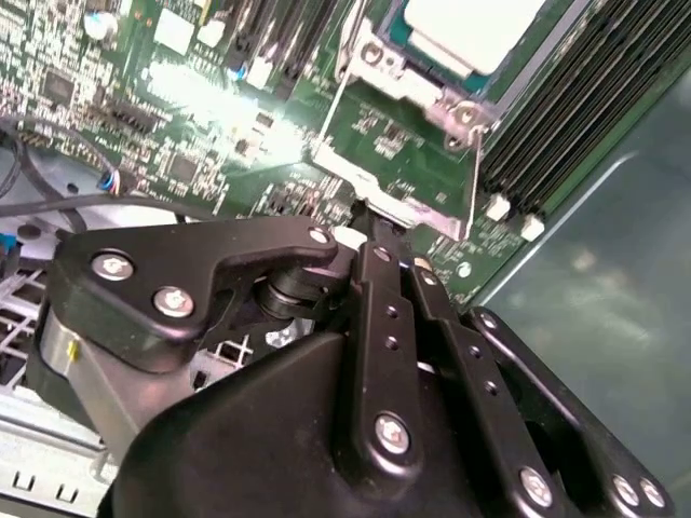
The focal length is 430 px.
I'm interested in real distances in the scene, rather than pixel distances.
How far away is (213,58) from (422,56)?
0.278 feet

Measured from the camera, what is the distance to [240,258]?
9.4 cm

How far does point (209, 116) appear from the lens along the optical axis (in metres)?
0.186

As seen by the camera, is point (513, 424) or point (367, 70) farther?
point (367, 70)

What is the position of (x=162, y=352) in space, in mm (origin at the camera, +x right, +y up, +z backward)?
(-30, -16, -70)

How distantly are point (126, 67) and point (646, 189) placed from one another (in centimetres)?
21.7

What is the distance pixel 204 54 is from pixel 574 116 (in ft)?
0.518

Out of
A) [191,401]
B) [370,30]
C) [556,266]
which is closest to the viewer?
[191,401]

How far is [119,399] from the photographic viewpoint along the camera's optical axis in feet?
0.216

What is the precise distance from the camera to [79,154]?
0.196 metres

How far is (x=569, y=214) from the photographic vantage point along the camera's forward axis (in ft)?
0.657

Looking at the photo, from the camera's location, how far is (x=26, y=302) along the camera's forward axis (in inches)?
7.90

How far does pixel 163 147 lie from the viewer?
0.194 metres

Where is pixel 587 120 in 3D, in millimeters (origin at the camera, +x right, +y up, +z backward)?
(104, 58, -180)

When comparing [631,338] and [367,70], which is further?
[631,338]

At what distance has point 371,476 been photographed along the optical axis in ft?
0.196

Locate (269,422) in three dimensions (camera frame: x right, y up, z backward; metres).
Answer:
(-0.012, -0.026, -0.066)

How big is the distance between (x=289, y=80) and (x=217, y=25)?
0.031 m

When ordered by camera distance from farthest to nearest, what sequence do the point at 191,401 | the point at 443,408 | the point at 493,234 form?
the point at 493,234
the point at 443,408
the point at 191,401

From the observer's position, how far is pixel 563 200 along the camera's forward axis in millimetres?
204

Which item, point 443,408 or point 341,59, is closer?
point 443,408

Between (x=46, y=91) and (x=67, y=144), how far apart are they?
0.076 feet

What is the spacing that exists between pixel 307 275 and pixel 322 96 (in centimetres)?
10.1
